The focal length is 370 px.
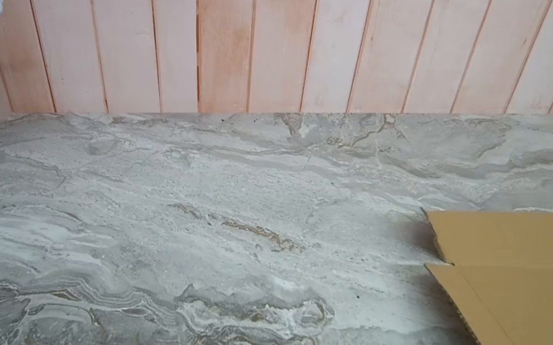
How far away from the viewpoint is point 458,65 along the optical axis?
507 mm

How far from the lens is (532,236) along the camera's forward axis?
1.099ft

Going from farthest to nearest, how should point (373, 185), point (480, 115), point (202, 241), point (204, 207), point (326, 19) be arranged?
point (480, 115)
point (326, 19)
point (373, 185)
point (204, 207)
point (202, 241)

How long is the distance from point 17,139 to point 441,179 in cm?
45.5

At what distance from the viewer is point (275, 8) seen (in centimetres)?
43.0

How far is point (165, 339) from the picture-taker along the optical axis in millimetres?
219

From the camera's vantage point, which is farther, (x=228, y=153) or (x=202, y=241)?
(x=228, y=153)

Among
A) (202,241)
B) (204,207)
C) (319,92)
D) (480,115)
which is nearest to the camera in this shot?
(202,241)

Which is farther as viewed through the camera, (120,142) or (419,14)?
(419,14)

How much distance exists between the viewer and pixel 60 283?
0.780ft

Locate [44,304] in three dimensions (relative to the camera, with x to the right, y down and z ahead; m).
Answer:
(-0.156, 0.083, 0.224)

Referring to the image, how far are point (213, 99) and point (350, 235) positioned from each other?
25.1cm

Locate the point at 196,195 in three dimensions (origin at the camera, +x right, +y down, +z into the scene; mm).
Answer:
(-76, 20, 333)

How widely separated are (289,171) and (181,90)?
0.594 feet

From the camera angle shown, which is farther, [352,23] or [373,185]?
[352,23]

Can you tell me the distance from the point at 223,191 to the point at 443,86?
0.340 metres

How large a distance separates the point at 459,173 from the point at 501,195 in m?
0.041

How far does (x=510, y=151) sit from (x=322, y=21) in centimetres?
25.5

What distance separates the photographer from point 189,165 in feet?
1.215

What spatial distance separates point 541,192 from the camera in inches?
15.81

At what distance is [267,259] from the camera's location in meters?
0.282

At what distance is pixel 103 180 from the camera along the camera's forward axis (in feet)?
1.097

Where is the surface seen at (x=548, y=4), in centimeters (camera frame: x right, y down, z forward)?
(31.5, -18.6, 48.9)
